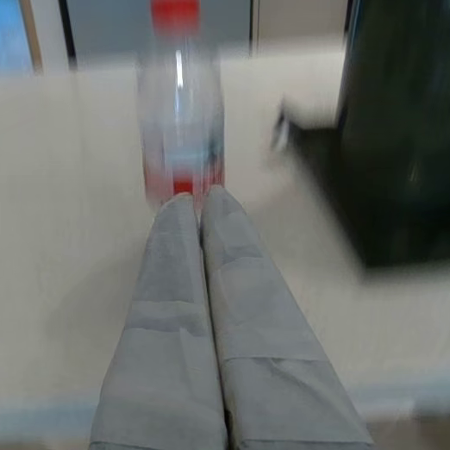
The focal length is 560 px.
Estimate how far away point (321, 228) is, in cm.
48.5
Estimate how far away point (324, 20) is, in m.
1.82
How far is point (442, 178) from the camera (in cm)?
47.4
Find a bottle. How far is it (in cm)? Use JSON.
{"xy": [178, 71], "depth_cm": 35.9}
